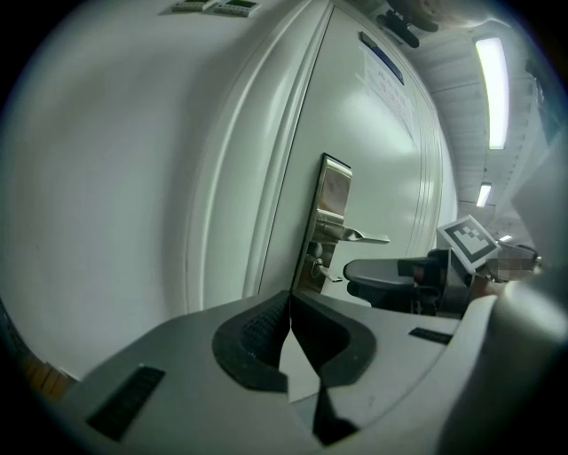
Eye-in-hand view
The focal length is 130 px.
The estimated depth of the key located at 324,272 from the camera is 0.24 meters.
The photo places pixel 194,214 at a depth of 0.14 meters.
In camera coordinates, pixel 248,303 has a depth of 0.08 meters.
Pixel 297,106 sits 0.18 meters from the camera.
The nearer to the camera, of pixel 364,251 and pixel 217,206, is pixel 217,206.
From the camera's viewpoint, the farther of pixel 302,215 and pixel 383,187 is pixel 383,187.
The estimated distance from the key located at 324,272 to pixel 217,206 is 0.21 meters.
